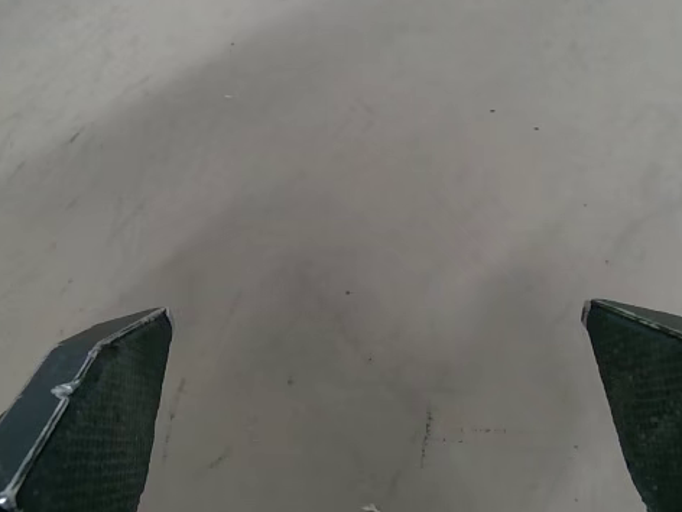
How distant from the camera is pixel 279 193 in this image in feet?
0.453

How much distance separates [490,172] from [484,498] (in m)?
0.077

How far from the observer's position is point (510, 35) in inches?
6.60

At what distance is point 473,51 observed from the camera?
6.46 inches

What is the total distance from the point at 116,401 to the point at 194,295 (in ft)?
0.157

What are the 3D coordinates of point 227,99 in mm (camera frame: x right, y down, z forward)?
(-31, -42, 153)

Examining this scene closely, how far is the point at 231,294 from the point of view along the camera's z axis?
0.406 ft

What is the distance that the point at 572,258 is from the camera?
0.131 m

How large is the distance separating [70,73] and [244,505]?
12.5 centimetres

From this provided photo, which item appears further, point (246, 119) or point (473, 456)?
point (246, 119)

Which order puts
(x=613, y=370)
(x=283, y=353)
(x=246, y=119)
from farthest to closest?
(x=246, y=119)
(x=283, y=353)
(x=613, y=370)

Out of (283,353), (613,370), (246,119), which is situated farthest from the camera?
(246,119)

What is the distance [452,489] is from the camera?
10.5 cm

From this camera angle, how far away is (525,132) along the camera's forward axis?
150mm

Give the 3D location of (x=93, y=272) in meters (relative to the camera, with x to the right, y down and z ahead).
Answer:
(-0.056, 0.004, 0.126)

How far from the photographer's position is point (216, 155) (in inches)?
5.65

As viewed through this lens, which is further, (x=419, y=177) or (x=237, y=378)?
(x=419, y=177)

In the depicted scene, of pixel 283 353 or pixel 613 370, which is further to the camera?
pixel 283 353

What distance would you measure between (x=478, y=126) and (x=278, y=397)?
8.7cm

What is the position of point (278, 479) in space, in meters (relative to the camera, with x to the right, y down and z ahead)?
(-0.012, 0.041, 0.104)

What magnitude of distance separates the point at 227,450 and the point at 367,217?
0.061m

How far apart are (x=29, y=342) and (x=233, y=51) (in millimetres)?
95

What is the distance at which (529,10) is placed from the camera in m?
0.173
